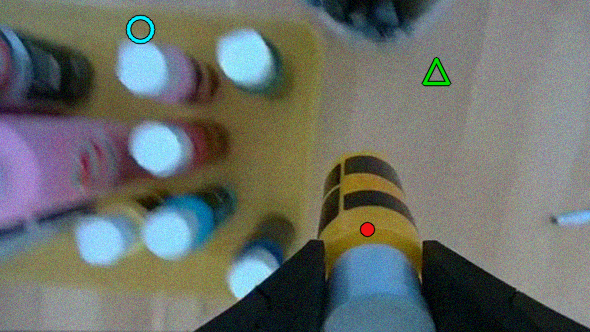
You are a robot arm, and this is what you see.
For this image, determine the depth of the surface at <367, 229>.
10.3 cm.

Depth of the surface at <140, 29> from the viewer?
31.8 cm.

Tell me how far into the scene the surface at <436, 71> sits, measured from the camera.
30.2 cm.

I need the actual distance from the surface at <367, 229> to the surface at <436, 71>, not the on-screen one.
23.7 cm.

